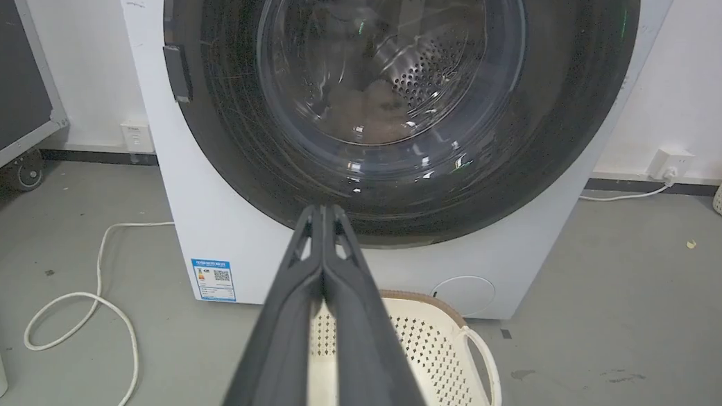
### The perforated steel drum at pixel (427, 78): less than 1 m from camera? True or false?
true

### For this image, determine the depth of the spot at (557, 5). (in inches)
roughly 13.4 in

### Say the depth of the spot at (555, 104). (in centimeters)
roughly 38.9 cm

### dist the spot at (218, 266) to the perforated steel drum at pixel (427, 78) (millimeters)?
roughly 454 mm

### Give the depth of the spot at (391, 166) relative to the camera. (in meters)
roughly 0.485 m

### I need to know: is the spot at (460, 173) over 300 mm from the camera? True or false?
true

